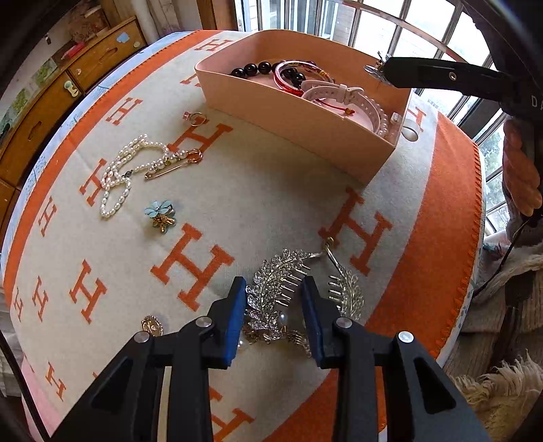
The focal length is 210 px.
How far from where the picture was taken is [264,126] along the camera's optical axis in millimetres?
159

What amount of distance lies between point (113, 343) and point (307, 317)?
0.15 meters

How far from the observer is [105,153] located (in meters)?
0.17

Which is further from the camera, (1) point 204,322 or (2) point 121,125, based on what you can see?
(2) point 121,125

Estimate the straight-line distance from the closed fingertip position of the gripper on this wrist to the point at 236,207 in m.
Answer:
0.06

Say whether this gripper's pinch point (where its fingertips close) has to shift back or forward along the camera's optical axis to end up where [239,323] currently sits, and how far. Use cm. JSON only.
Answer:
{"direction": "back", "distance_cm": 3.9}

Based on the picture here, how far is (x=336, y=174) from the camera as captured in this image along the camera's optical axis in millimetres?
149

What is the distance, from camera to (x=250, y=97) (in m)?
0.13

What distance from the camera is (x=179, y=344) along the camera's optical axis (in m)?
0.06

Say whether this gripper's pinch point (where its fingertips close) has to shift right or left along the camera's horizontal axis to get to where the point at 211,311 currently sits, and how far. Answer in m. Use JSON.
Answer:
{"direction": "left", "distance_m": 0.027}

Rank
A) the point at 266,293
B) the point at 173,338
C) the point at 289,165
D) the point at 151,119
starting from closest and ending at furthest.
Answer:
the point at 173,338
the point at 266,293
the point at 289,165
the point at 151,119

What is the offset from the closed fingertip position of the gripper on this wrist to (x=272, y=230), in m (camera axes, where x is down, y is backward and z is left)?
(-0.035, -0.007, -0.002)

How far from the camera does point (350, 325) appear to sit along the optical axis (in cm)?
7.4

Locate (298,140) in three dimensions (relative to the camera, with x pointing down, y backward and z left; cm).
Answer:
(-7.0, -15.2, -2.2)

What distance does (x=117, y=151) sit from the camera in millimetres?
164

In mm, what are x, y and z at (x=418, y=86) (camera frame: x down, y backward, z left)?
(-77, -70, -79)

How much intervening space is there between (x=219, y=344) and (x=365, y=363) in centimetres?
5.4

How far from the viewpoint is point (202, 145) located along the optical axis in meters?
0.16

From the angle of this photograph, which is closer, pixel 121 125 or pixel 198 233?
pixel 198 233

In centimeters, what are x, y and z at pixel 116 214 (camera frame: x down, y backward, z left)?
(-1.4, -14.4, 13.3)

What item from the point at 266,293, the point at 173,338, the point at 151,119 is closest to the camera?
the point at 173,338

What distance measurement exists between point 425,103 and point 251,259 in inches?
11.43

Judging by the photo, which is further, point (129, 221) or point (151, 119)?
point (151, 119)

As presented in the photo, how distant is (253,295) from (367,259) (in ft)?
0.26

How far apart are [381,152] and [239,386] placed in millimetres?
173

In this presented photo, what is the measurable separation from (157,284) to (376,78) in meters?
0.19

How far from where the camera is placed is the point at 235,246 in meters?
0.14
